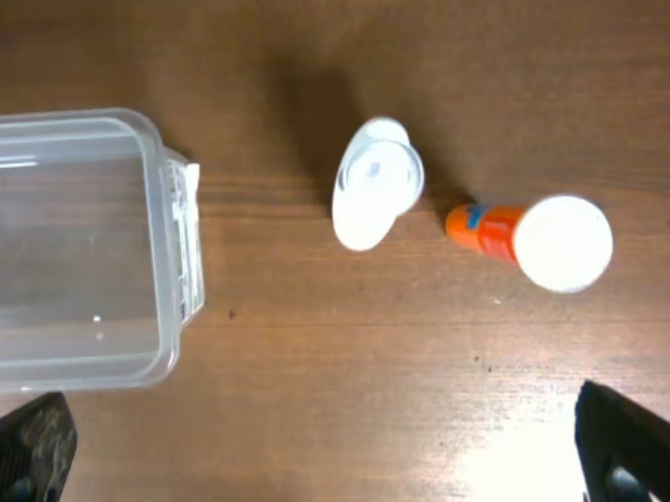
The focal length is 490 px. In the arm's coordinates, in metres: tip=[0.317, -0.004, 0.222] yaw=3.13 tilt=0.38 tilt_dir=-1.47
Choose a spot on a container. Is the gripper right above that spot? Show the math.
Container: at (17, 258)
Spot straight below the gripper: (321, 275)
Gap right in the picture ~ -0.212 m
Gap up in the picture ~ 0.009 m
Picture right, in the arm's axes = (cos(yaw), sin(yaw)) = (cos(3.13), sin(3.13)) = (-1.000, 0.012)
Picture up, in the arm's axes = (-sin(yaw), cos(yaw)) = (-0.012, -1.000)
Move = gap right * picture right + gap up * picture up = -0.212 * (-1.000, 0.012) + 0.009 * (-0.012, -1.000) = (0.212, -0.012) m
Target = tip + move = (0.317, -0.004) + (0.212, -0.012) = (0.529, -0.016) m
Distance to move = sqrt(0.212**2 + (-0.012)**2) = 0.212 m
Lined up (within 0.02 m)? 0.212 >= 0.02, so no
